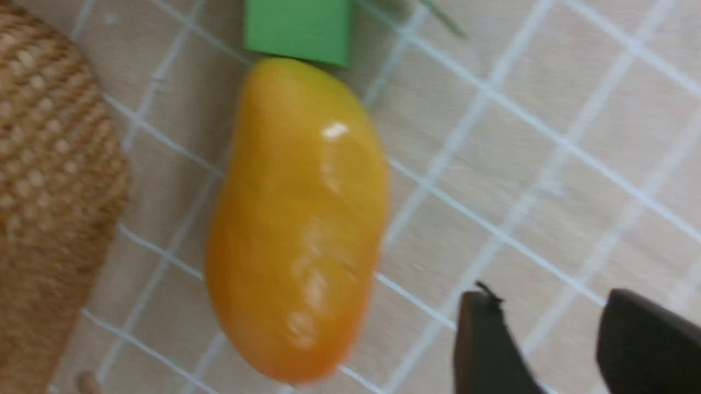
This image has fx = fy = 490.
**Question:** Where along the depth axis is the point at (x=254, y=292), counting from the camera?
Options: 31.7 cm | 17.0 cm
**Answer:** 17.0 cm

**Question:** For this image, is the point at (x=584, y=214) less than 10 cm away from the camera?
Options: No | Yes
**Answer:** No

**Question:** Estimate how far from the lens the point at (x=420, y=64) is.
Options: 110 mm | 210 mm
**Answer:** 210 mm

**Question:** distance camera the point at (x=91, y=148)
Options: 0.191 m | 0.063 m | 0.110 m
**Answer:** 0.191 m

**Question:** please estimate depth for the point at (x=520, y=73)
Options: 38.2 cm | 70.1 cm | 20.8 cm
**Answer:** 20.8 cm

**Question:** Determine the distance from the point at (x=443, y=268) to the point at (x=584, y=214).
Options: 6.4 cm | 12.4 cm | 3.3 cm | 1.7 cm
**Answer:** 6.4 cm

